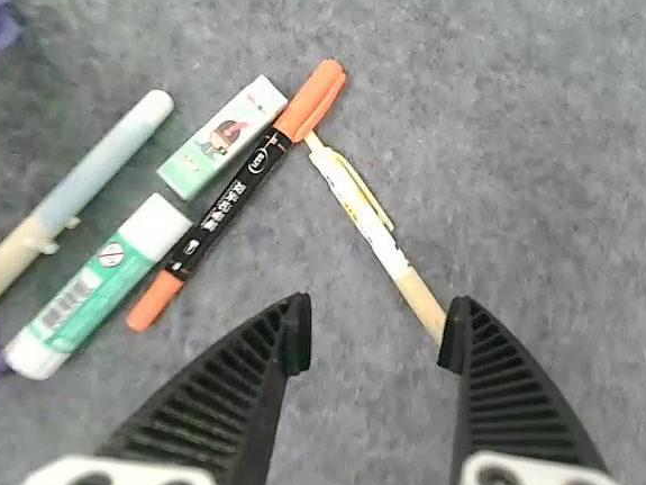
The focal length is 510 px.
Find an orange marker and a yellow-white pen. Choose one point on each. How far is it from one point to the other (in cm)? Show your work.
Orange marker: pixel (316, 97), depth: about 22.4 cm
Yellow-white pen: pixel (356, 198), depth: about 22.6 cm
Difference across the image: about 4.8 cm
Depth difference = 22.6 - 22.4 = 0.2 cm
Straight-line distance = sqrt(difference across the image^2 + depth difference^2) = sqrt(4.8^2 + 0.2^2) = 4.8 cm
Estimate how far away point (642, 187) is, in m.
0.255
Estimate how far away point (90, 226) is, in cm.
21.5
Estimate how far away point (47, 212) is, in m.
0.202
